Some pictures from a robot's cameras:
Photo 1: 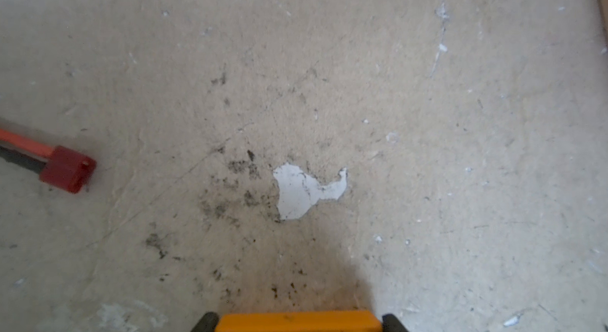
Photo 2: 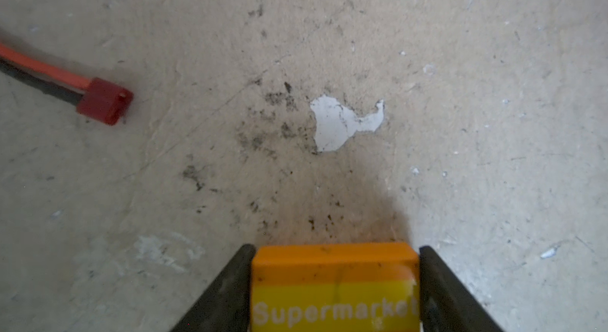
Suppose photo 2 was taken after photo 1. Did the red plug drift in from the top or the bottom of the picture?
The bottom.

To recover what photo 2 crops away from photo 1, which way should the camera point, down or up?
Up.

